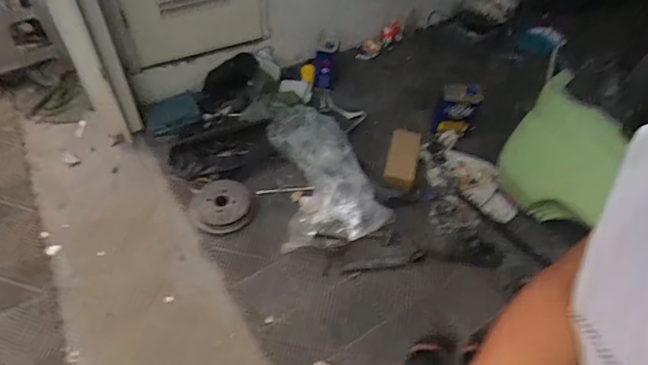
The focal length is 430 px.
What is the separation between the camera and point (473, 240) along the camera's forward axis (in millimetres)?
1618

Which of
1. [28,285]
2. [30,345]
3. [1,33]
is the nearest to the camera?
[30,345]

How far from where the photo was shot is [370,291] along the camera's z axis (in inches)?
61.03

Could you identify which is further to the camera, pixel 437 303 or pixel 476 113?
pixel 476 113

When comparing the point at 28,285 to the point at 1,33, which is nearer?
the point at 28,285

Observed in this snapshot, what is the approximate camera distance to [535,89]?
2.290 meters

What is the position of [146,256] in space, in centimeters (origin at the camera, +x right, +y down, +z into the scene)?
(-64.9, 27.0, 156.1)

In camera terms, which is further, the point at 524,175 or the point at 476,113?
the point at 476,113

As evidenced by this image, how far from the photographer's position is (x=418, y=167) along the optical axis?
190.9cm

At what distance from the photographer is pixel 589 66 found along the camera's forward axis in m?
1.961

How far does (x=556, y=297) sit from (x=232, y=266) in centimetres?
129.6

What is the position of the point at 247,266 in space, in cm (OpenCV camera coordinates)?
(-28.7, 31.2, 159.3)

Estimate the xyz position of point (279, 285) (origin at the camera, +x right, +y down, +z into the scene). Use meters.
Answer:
(-0.158, 0.366, 1.513)

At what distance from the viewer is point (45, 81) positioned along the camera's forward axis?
214.7 centimetres

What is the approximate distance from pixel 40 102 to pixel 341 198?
1.484 meters

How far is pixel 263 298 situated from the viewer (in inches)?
58.31

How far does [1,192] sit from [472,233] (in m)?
1.849

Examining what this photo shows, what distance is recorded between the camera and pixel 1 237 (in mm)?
1582

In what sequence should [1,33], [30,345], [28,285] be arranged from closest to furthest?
[30,345] → [28,285] → [1,33]

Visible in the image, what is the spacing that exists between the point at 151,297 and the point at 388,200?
3.207ft

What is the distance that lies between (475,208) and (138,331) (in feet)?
4.450

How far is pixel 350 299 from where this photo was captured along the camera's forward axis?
1530 mm

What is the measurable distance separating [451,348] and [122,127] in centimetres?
154.0
